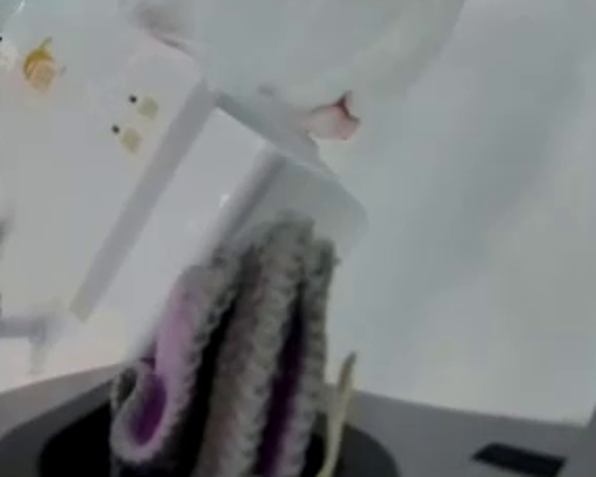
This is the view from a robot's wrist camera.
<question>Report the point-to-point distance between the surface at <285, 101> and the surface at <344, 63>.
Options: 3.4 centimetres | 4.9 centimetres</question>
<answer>4.9 centimetres</answer>
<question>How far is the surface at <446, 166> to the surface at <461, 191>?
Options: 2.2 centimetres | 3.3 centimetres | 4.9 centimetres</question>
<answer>4.9 centimetres</answer>
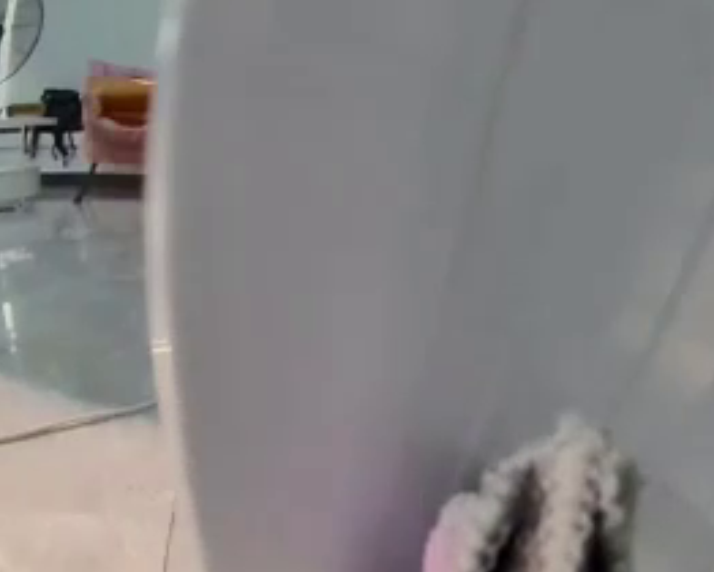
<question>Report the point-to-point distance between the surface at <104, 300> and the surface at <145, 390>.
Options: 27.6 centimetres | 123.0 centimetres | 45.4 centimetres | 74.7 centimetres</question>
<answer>45.4 centimetres</answer>
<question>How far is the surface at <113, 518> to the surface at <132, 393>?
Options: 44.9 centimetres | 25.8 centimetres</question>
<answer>25.8 centimetres</answer>
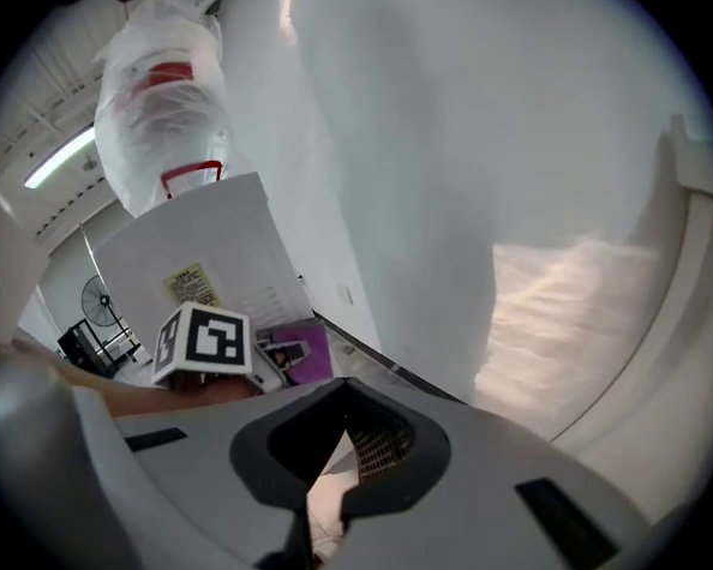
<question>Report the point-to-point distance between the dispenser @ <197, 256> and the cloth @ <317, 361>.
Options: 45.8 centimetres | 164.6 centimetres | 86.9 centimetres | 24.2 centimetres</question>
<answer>24.2 centimetres</answer>
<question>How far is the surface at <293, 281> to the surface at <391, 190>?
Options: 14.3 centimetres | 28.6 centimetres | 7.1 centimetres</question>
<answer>28.6 centimetres</answer>
